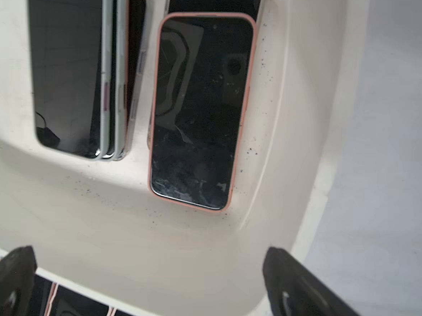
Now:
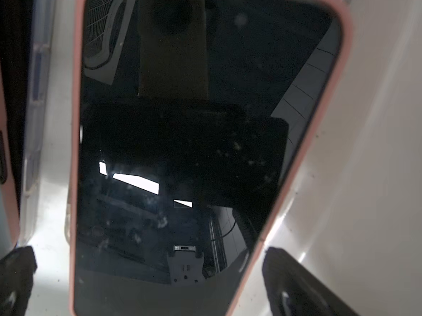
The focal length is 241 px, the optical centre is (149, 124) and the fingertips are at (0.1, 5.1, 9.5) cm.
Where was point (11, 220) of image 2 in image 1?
[124, 129]
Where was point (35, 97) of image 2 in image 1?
[139, 71]
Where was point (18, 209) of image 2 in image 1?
[126, 130]
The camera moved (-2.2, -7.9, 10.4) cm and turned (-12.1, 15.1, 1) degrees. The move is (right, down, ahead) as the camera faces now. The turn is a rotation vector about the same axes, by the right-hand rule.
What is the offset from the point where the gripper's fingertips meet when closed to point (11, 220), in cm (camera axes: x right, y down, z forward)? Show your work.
Same point in image 1: (124, 129)
Lens distortion: small
Corrected for the turn = (124, 129) rotated by (12.1, -15.1, -1) degrees = (55, 77)
Parallax in y = 77 - 220 = -143 px
Pixels from centre = 77 - 124 = -47 px
Depth = (focal length * move down - pixels from centre * move ahead) / parallax = (241 * (-7.9) - (-47) * 10.4) / (-143) = (-1903.9 - (-488.8)) / (-143) = -1415.1 / (-143) = 9.9 cm
Right of the camera: about -5.6 cm
Down from the camera: about 3.7 cm
From the fingertips = (right, down, depth) - fingertips = (-5.6, 3.7, 9.9) - (0.1, 5.1, 9.5) = (-5.7, -1.4, 0.4) cm
Between the fingers? no
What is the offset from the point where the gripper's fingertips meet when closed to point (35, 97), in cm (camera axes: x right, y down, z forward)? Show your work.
Same point in image 1: (139, 71)
Lens distortion: small, but non-square pixels can throw off triangulation
Depth by eye: about 10.0 cm
Right of the camera = (x - centre x) * depth / focal length = (35 - 149) * 10.0 / 241 = -4.7 cm
Down from the camera = (y - centre y) * depth / focal length = (97 - 124) * 10.0 / 241 = -1.1 cm
From the fingertips = (right, down, depth) - fingertips = (-4.7, -1.1, 10.0) - (0.1, 5.1, 9.5) = (-4.8, -6.2, 0.5) cm
Between the fingers? no
